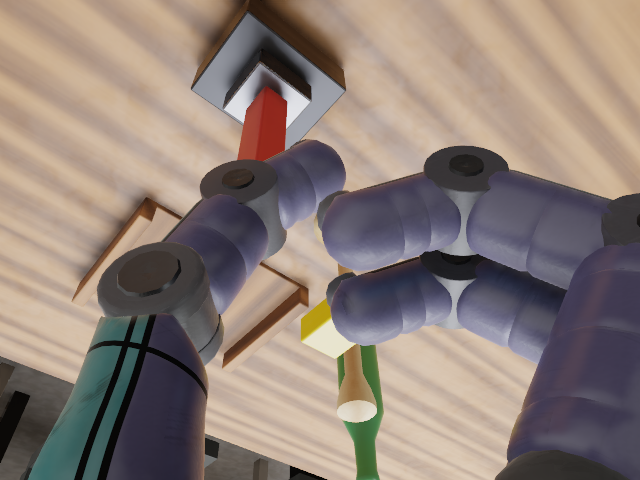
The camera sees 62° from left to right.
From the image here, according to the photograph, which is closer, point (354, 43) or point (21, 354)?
point (354, 43)

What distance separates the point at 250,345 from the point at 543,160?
0.438 m

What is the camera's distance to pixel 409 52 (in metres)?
0.509

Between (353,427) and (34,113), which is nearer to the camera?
(34,113)

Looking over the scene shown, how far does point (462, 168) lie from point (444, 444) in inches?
40.30

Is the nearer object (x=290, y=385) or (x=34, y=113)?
(x=34, y=113)

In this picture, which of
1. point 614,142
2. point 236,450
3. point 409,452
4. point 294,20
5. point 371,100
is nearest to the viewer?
point 294,20

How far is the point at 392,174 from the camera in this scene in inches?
23.58

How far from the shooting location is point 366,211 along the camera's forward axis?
0.210 ft

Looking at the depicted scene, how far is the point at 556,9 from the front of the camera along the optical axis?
486 millimetres

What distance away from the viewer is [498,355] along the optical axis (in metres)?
0.819

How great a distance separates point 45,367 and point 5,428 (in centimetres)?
150.0

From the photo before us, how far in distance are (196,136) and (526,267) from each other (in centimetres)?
53.3

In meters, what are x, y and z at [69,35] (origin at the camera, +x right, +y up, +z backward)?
(-0.230, 0.188, -0.492)

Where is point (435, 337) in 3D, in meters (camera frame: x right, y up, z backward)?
(0.170, -0.143, -0.787)

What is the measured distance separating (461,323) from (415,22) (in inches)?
18.47

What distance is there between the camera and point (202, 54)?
1.661ft

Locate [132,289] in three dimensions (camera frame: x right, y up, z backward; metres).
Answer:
(-0.023, -0.006, -0.064)

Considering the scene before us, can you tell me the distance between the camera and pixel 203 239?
7.2 cm

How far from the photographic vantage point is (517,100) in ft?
1.783

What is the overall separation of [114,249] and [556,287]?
1.993ft

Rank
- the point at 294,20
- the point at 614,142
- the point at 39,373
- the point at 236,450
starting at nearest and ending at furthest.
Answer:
the point at 294,20
the point at 614,142
the point at 39,373
the point at 236,450

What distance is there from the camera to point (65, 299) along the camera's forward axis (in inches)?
28.31
